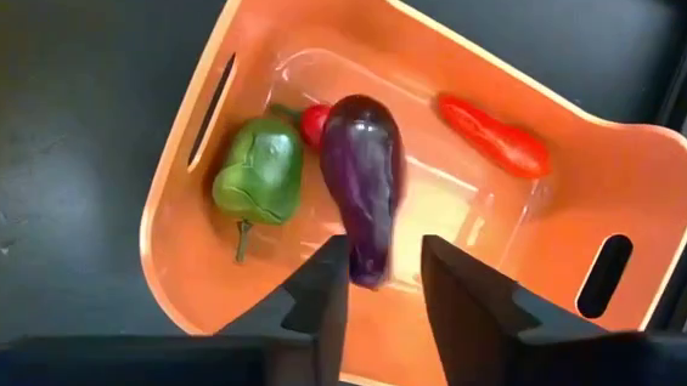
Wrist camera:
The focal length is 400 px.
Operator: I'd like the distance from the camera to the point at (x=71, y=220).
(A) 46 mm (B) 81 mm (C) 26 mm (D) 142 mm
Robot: D
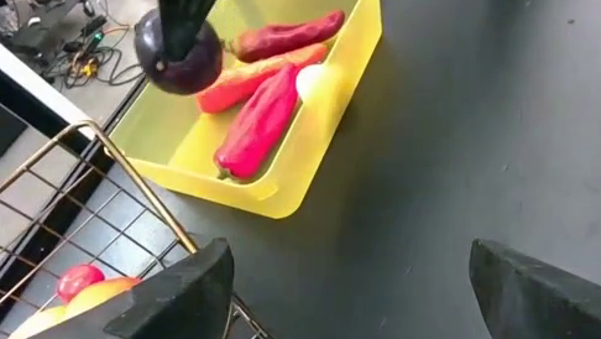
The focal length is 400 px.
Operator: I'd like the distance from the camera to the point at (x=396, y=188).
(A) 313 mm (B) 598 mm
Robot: A
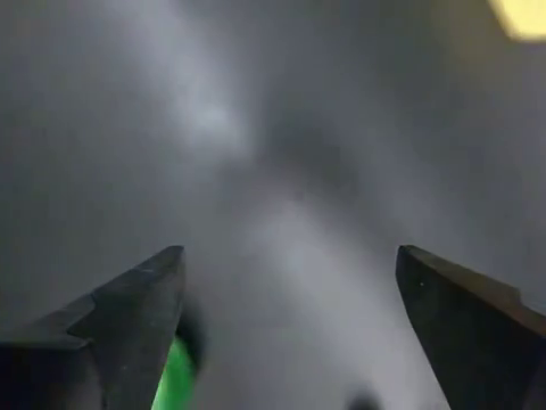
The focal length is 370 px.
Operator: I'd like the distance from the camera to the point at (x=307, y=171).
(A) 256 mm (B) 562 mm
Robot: A
